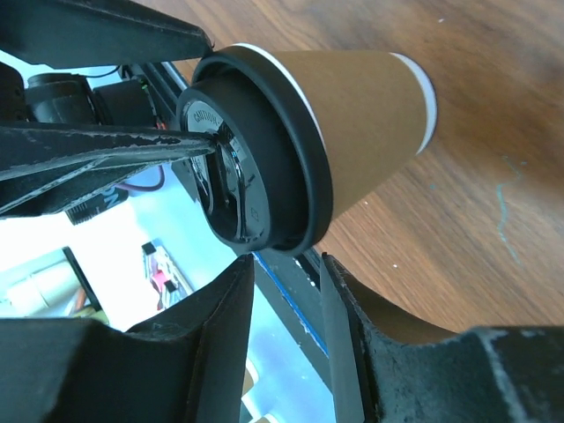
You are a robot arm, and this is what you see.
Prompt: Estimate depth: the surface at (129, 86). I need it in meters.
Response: 0.412

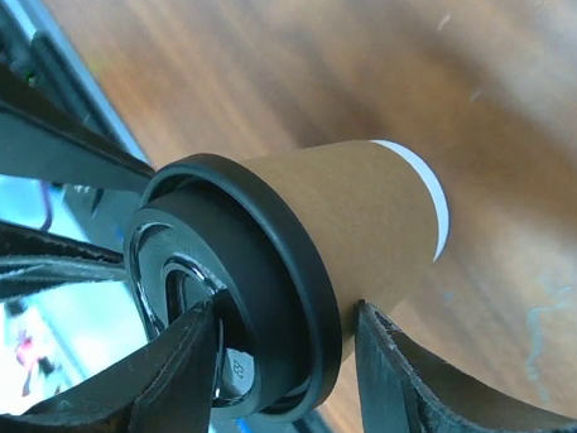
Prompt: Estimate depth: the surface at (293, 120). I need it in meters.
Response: 0.239

